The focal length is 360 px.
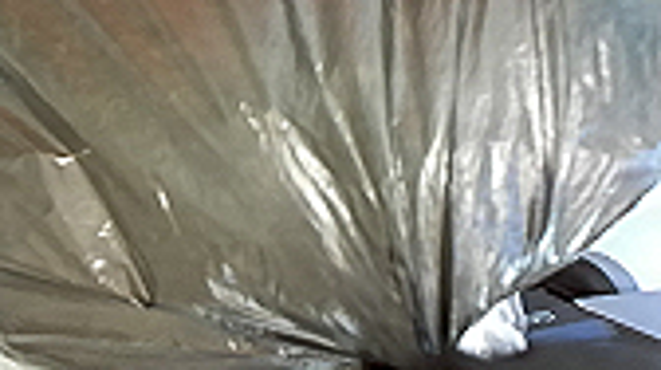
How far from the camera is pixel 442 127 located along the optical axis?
0.124m

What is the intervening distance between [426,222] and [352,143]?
0.038 metres

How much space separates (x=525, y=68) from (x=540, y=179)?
4.0 cm

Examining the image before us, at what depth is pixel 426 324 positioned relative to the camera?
13.1cm

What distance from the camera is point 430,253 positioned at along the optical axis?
126 millimetres

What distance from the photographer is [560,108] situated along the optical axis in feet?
0.423

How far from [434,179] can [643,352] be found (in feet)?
0.594

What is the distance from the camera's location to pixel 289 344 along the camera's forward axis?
0.470 feet

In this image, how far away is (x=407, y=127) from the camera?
0.406 feet

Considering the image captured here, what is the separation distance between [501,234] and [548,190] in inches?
0.96

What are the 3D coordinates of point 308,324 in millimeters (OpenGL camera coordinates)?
(-8, -55, -139)

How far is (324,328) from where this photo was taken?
0.454 feet

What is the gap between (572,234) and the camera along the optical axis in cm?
13.6

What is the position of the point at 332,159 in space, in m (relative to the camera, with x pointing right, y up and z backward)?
(0.001, 0.009, -0.127)

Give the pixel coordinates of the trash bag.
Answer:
[324,198]
